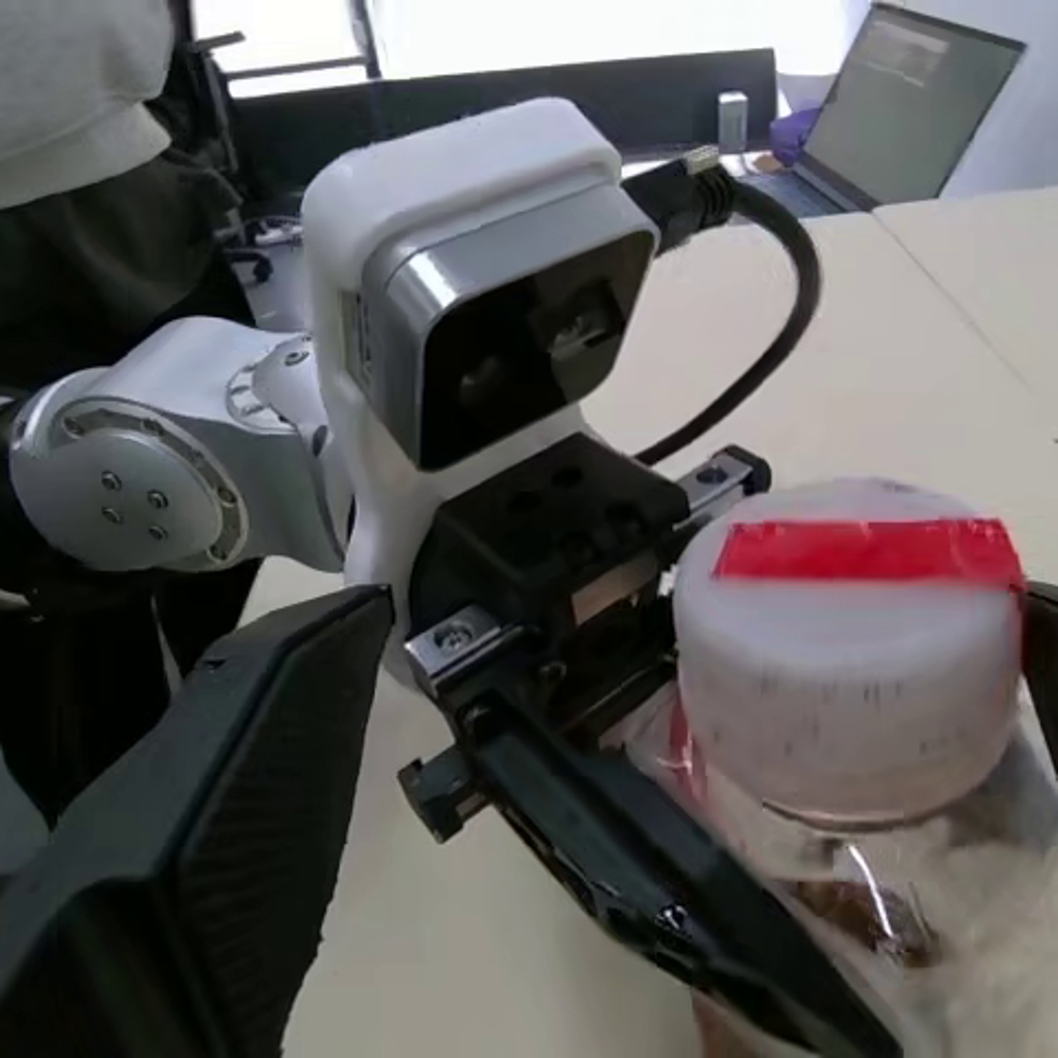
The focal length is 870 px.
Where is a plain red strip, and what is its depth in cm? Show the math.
Location: (946, 549)
Endpoints: (725, 544), (1015, 554)
Size in the image = √((1015 − 725)² + (554 − 544)²) = 290 px
Actual size ≈ 3.4 cm
Depth = focal length × actual size / size in the image = 870 × 3.4 / 290 = 10.2 cm
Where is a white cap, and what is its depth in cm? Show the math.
Location: (854, 699)
Endpoints: (679, 650), (1019, 650)
Size in the image = 1019 − 679 = 340 px
Actual size ≈ 3.8 cm
Depth = focal length × actual size / size in the image = 870 × 3.8 / 340 = 9.7 cm
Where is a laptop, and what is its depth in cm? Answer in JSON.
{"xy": [913, 93], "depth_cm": 90.0}
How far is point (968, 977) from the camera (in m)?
0.104
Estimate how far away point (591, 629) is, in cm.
15.3
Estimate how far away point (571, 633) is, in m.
0.148
